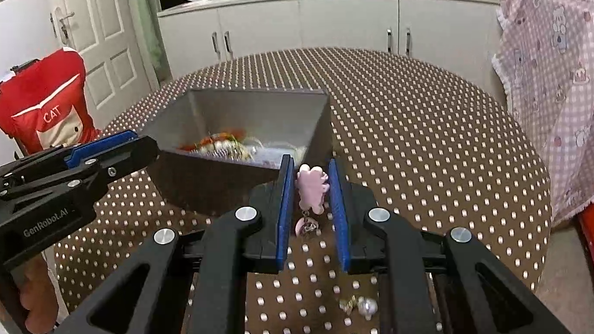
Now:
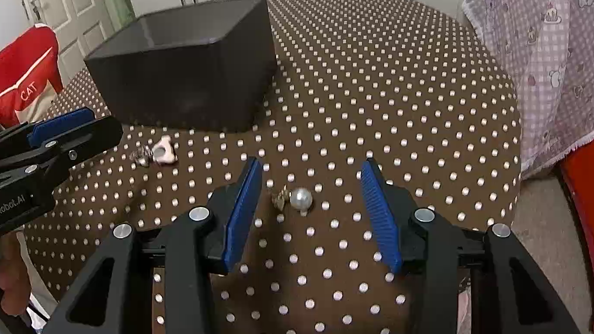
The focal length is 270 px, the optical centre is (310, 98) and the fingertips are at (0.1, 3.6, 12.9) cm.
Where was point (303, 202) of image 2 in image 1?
[370, 311]
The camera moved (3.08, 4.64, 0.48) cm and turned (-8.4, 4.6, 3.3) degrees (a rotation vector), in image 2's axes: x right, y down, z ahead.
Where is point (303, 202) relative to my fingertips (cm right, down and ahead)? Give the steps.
Same point in image 1: (370, 311)
Lens distortion: too large to triangulate
Estimated depth ≈ 12.3 cm
Right of the camera ≈ -0.3 cm
Down from the camera ≈ 5.0 cm
From the fingertips = (right, down, depth) - fingertips = (-0.3, 5.0, 12.3) - (0.1, 3.6, 12.9) = (-0.4, 1.4, -0.6) cm
Between the fingers? maybe
